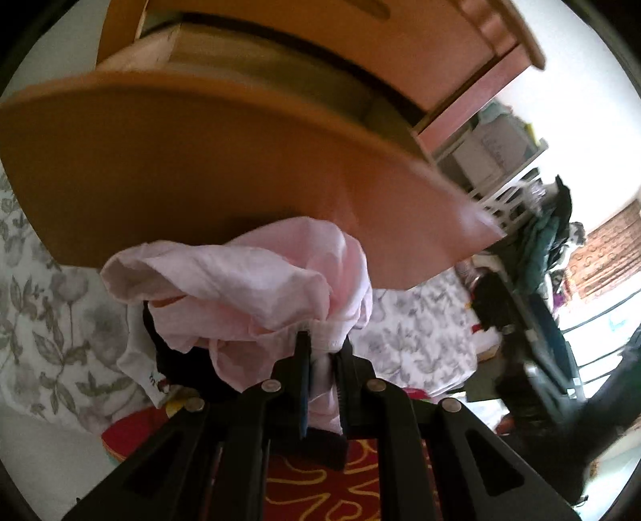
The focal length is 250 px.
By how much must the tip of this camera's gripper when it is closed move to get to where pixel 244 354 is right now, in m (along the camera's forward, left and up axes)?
(-0.011, 0.039, -0.007)

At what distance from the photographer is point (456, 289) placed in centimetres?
62.7

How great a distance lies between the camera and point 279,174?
0.338 ft

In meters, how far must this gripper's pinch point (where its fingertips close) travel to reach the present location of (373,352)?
0.29

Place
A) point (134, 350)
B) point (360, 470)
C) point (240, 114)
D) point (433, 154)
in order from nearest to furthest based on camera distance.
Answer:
point (240, 114) → point (360, 470) → point (134, 350) → point (433, 154)

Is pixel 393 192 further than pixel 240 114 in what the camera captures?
Yes

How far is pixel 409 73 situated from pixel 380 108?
133mm

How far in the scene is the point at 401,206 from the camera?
13.8 centimetres

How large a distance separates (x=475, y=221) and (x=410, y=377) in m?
0.33

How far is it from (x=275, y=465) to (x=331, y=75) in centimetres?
45.5

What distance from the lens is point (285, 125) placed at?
0.08 metres

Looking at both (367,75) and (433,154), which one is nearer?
(367,75)

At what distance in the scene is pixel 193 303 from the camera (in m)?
0.10

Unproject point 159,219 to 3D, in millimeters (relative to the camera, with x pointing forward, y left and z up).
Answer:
(109, 86, 30)

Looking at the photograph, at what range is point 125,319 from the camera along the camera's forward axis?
221 mm

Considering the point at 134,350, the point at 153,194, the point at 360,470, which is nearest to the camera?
the point at 153,194

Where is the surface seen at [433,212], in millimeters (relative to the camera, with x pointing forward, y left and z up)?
(147, -75, 42)

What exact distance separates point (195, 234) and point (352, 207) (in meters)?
0.09

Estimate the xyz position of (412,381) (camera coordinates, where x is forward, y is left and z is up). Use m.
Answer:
(0.401, -0.171, -0.196)

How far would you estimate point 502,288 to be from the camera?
10.9 cm

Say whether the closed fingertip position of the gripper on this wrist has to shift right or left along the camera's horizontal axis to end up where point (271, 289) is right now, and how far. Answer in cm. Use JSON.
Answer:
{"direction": "left", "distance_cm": 1.9}

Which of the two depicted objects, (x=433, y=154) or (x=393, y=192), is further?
(x=433, y=154)

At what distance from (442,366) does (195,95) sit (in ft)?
1.88

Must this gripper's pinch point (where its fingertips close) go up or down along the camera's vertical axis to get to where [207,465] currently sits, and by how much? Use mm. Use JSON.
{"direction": "down", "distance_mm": 17}

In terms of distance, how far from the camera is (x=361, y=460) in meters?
0.12

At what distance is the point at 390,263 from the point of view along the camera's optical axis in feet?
0.69

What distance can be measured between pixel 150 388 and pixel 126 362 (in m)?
0.03
